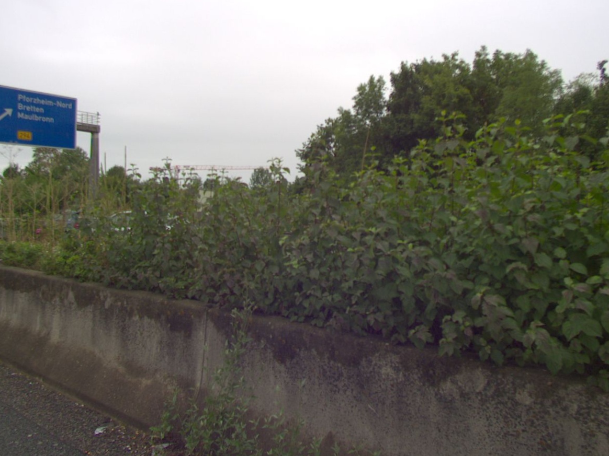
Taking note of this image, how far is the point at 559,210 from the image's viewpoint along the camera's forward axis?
2.10 meters

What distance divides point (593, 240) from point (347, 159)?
138 feet

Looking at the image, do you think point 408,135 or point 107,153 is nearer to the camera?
point 107,153

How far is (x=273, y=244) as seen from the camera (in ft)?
11.2

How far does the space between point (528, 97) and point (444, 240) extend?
27.4 metres

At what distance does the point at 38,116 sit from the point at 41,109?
61 cm

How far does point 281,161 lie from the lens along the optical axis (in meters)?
3.46

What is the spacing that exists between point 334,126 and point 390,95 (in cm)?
554

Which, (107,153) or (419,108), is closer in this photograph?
(107,153)

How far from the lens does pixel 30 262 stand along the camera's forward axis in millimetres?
5347

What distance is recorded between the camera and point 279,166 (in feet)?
10.6

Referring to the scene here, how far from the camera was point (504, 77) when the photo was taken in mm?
34491

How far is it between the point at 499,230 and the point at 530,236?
0.27 metres

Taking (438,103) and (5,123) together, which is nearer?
(438,103)

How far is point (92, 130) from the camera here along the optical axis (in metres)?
43.9

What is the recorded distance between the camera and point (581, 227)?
7.07ft

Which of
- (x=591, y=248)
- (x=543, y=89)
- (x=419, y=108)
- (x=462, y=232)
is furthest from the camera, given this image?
(x=419, y=108)

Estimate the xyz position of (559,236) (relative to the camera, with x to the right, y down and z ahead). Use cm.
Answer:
(97, 3, 203)

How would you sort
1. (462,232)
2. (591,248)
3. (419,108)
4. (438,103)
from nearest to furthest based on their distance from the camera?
(591,248)
(462,232)
(438,103)
(419,108)

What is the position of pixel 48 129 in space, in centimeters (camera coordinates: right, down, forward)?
(-2050, -771, 4056)

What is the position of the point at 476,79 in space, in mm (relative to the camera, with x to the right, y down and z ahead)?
(10673, -8989, 32276)

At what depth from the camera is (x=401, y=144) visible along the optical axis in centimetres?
3474

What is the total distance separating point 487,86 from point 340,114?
11.0 m
